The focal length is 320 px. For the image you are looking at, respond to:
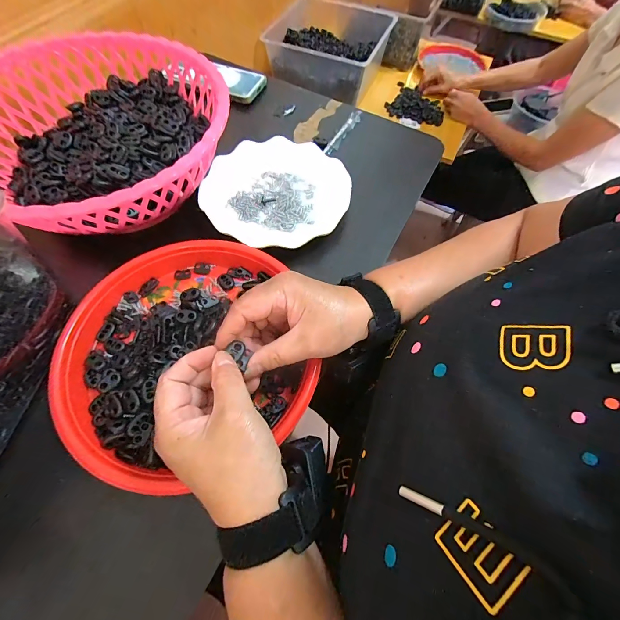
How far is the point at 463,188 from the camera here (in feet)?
3.138

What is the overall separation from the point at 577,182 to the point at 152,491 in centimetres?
108.1

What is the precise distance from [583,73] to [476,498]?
1.002m

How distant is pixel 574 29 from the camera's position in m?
1.116

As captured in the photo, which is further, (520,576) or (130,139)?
(130,139)

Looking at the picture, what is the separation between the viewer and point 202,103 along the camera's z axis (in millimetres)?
401

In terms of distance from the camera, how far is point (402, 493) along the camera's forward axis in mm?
175

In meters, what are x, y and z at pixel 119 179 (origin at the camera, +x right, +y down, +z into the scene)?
(-0.201, -0.137, 0.334)

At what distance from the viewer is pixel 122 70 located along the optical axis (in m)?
0.420

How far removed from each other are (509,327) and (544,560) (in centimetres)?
11.5

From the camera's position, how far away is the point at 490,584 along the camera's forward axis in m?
0.132

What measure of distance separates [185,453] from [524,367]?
0.684ft

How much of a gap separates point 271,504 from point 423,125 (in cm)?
99.9

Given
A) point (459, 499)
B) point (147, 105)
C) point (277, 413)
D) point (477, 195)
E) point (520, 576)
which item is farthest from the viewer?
point (477, 195)

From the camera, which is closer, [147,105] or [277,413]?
[277,413]

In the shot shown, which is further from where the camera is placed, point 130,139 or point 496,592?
point 130,139

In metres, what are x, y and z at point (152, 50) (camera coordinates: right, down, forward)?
(-0.200, -0.331, 0.401)

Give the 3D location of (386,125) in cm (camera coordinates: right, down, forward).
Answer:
(12.4, -29.8, 50.2)

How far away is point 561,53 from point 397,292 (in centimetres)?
103.8

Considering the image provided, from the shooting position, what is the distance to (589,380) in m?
0.158

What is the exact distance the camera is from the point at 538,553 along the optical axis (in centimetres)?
12.9

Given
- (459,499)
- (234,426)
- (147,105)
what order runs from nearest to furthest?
(459,499), (234,426), (147,105)

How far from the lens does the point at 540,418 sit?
0.163 m
